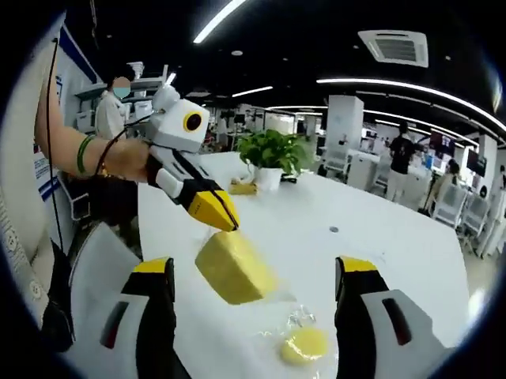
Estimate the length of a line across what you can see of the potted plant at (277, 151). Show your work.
True span ≈ 26.8 cm
Endpoints: (254, 166), (297, 139)
Apparent span = sqrt((297 - 254)^2 + (166 - 139)^2) = 51 px
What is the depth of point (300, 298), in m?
0.30
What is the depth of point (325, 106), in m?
4.87
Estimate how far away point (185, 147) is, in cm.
20.4
